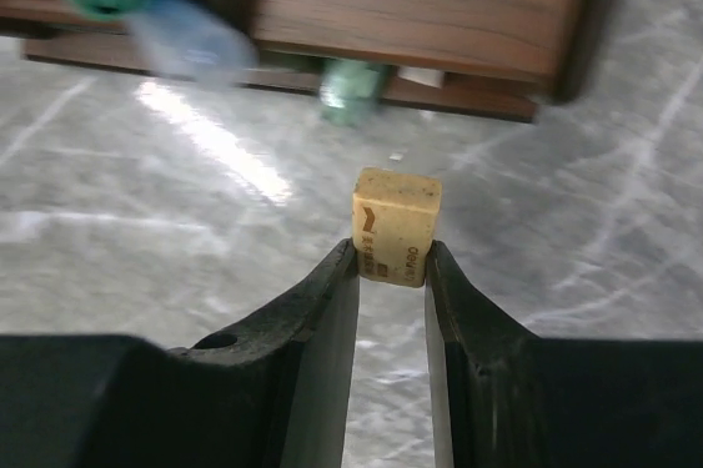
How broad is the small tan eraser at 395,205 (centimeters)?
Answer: 2.1cm
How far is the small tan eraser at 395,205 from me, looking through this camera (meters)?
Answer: 0.125m
